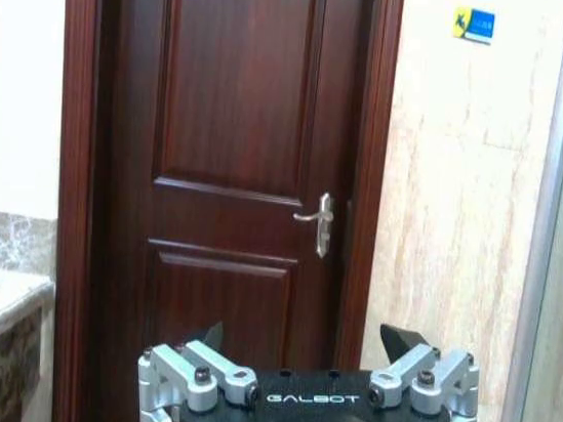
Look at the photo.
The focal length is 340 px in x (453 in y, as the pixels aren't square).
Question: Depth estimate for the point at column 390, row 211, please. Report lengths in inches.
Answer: 37.1

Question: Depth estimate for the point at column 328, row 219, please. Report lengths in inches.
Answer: 39.6

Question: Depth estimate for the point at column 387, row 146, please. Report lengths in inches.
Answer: 36.6

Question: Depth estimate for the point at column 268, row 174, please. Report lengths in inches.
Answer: 39.3

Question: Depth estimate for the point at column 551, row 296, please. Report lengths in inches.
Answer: 37.8

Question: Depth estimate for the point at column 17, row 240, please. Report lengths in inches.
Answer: 32.7

